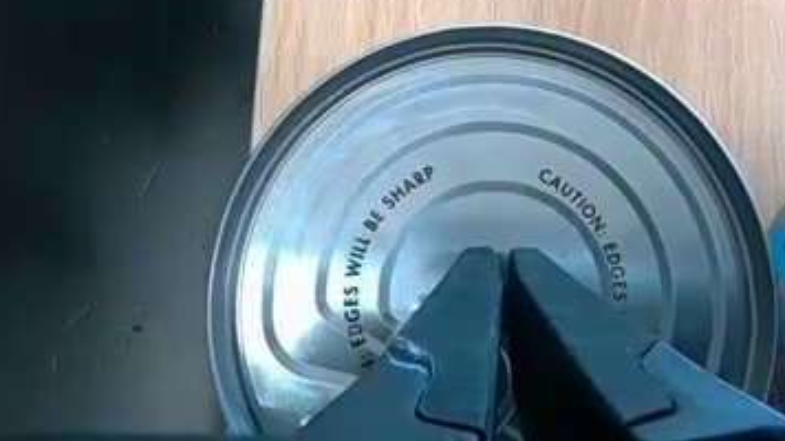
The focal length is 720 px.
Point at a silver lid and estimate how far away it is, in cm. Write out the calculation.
Pixel: (490, 135)
Edges: (220, 241), (747, 199)
Apparent size = sqrt((747 - 220)**2 + (241 - 199)**2) = 529 px
True size ~ 8.3 cm
Depth = focal length * true size / apparent size = 720 * 8.3 / 529 = 11.3 cm
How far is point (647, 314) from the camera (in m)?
0.112
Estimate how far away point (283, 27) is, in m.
0.147
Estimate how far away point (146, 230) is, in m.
0.179
